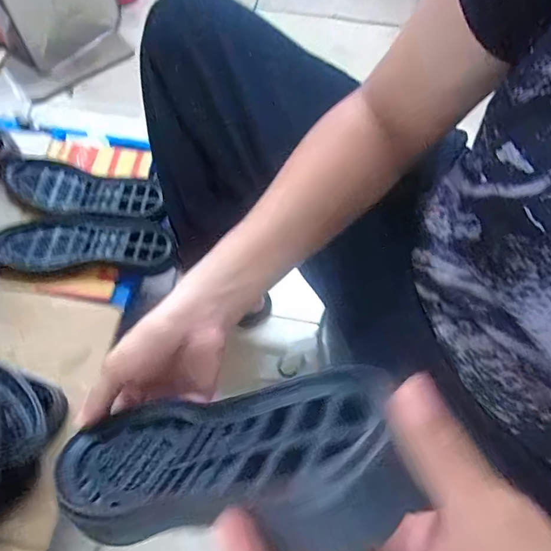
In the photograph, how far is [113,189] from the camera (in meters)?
0.659

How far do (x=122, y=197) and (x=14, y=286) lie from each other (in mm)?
190

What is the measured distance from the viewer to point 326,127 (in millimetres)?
347

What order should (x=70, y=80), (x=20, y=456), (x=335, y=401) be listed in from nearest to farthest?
(x=335, y=401) → (x=20, y=456) → (x=70, y=80)

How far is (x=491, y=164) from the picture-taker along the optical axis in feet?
0.780

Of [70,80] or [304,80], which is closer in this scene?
[304,80]

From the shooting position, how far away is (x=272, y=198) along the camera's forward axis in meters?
0.338

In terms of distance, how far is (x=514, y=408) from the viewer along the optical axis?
28.0cm

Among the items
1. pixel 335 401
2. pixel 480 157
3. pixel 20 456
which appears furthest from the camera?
pixel 20 456

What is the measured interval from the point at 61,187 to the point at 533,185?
2.151ft

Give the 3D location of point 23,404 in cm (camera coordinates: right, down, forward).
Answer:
(-28.2, 14.5, 50.0)

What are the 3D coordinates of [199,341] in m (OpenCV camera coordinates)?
(-0.053, 0.046, 0.311)

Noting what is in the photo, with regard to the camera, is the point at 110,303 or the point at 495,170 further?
the point at 110,303

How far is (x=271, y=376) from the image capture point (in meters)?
0.675

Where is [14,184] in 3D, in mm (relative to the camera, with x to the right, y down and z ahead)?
(-391, -136, 680)

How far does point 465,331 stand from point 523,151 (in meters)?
0.127

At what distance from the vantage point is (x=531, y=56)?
0.204 meters

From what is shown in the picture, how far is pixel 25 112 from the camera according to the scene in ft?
3.233

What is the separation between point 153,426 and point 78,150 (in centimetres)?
55.9

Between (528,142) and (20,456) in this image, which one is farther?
(20,456)

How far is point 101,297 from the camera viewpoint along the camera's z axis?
0.615m

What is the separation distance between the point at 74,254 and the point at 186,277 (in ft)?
1.219

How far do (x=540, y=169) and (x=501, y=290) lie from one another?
0.238 ft
